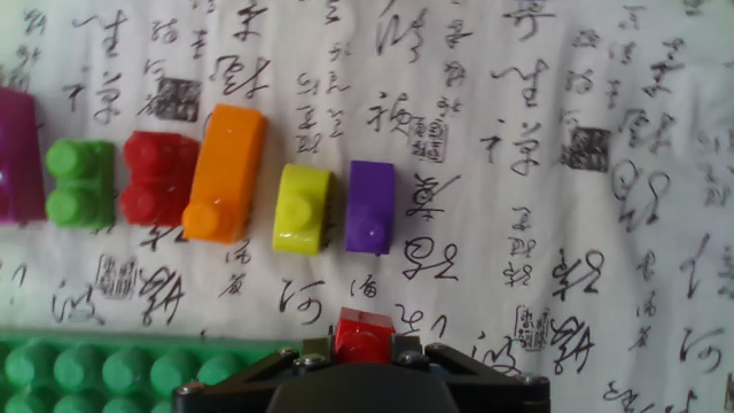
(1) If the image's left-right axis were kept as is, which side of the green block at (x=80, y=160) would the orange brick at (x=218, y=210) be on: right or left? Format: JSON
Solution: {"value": "right"}
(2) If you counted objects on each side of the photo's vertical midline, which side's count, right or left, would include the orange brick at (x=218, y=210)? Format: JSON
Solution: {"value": "left"}
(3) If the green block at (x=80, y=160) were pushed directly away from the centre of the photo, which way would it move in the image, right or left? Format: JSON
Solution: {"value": "left"}
